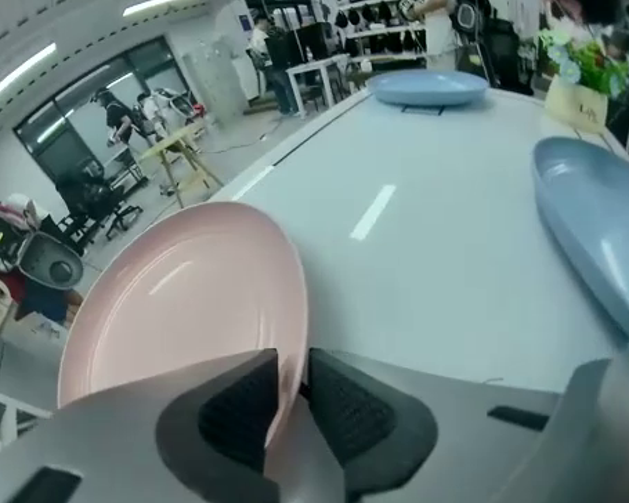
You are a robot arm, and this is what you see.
more distant of the pink plate at (177,304) / pixel (108,257): pixel (108,257)
